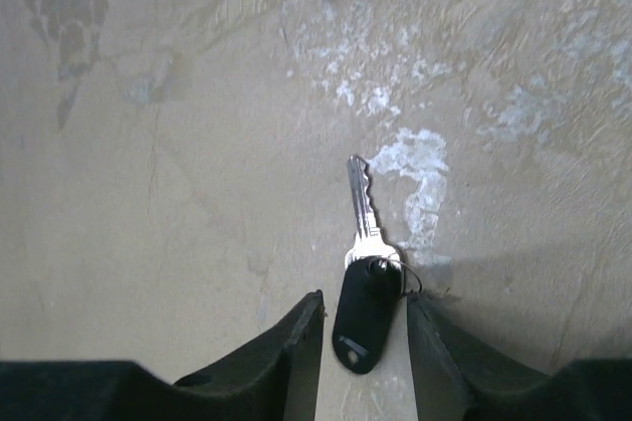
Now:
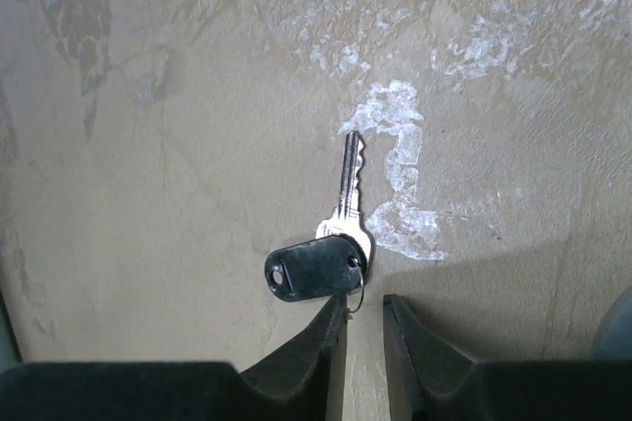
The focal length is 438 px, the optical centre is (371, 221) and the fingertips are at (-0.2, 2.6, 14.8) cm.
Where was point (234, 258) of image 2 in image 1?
[225, 274]
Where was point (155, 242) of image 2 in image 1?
[131, 246]
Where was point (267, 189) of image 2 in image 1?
[273, 211]
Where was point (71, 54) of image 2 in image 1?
[51, 35]
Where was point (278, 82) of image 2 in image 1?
[298, 109]
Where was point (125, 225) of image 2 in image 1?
[96, 223]
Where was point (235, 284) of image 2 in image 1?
[223, 300]
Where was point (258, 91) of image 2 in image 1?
[274, 114]
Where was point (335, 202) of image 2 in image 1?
[348, 235]
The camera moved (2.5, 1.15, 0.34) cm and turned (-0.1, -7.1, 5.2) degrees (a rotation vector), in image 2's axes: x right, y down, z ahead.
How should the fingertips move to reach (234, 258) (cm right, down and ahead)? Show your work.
Same point in image 1: (225, 274)
Lens distortion: small
With the camera's turn undone = (225, 274) rotated by (0.1, 7.1, -5.2) degrees = (288, 282)
Disparity in x = 288 - 234 = 54 px
Pixels from centre = 288 - 371 = -83 px
Depth = (focal length × move right - pixels from centre × move ahead) / disparity = (438 × 2.5 - (-83) × 0.34) / 54 = (1095 - (-28.22)) / 54 = 1123.22 / 54 = 20.8 cm
Right of the camera = (x - centre x) × depth / focal length = (234 - 371) × 20.8 / 438 = -6.5 cm
Down from the camera = (y - centre y) × depth / focal length = (258 - 221) × 20.8 / 438 = 1.8 cm
Offset = (right, down, depth) - fingertips = (-6.5, 1.8, 20.8) - (-0.2, 2.6, 14.8) = (-6.3, -0.8, 6.0) cm
Is that point where the fingertips would close? no
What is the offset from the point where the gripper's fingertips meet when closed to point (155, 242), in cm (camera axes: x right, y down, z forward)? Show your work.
Same point in image 1: (131, 246)
Lens distortion: small
With the camera's turn undone = (131, 246) rotated by (0.1, 7.1, -5.2) degrees = (200, 262)
Disparity in x = 200 - 155 = 45 px
Pixels from centre = 200 - 371 = -171 px
Depth = (focal length × move right - pixels from centre × move ahead) / disparity = (438 × 2.5 - (-171) × 0.34) / 45 = (1095 - (-58.14)) / 45 = 1153.14 / 45 = 25.6 cm
Right of the camera ≈ -12.8 cm
Down from the camera ≈ 1.2 cm
Offset = (right, down, depth) - fingertips = (-12.8, 1.2, 25.6) - (-0.2, 2.6, 14.8) = (-12.6, -1.4, 10.8) cm
Is that point where the fingertips would close? no
